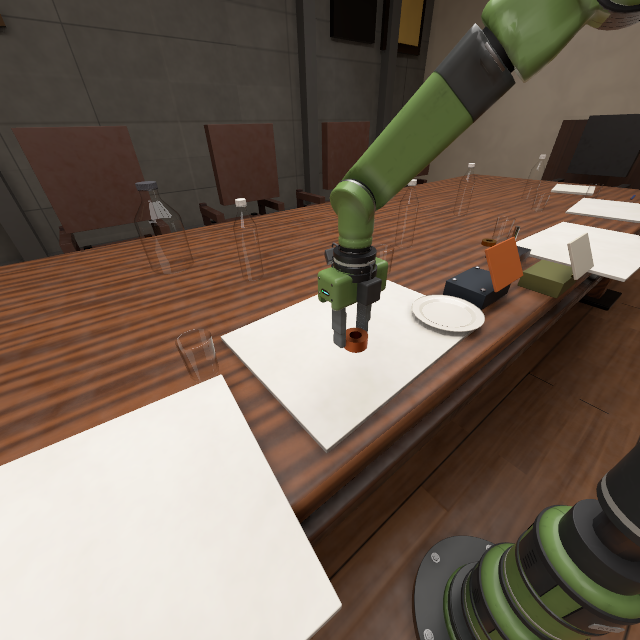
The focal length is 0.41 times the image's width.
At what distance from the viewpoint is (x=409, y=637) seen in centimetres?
80.1

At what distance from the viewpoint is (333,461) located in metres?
0.447

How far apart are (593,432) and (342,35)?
4.630m

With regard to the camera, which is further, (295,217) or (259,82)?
(259,82)

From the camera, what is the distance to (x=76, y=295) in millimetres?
930

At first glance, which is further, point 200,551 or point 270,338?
point 270,338

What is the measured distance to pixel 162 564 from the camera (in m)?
0.336

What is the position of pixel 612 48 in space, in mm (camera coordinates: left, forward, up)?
(-3097, 3009, 2875)

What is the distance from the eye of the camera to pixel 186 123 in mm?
2971

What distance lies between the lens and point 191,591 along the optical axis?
0.316m

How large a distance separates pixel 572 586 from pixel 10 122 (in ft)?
13.012

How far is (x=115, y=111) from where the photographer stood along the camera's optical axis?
2.616 m

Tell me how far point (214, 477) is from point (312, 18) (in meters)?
4.461

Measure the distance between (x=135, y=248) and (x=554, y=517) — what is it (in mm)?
1637

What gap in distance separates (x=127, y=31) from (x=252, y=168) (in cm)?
181.3

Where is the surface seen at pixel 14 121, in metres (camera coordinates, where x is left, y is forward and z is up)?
(2.464, 2.292, 1.601)

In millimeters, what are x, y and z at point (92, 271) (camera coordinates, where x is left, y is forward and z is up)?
(872, 1089, 186)

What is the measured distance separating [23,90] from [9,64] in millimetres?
154

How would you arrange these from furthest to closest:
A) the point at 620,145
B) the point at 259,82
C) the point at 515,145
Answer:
the point at 515,145, the point at 259,82, the point at 620,145

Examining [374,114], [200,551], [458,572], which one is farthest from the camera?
[374,114]

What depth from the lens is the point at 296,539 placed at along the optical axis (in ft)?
1.160

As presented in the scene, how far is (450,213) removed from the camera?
1.667 m

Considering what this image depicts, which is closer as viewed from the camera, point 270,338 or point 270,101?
point 270,338
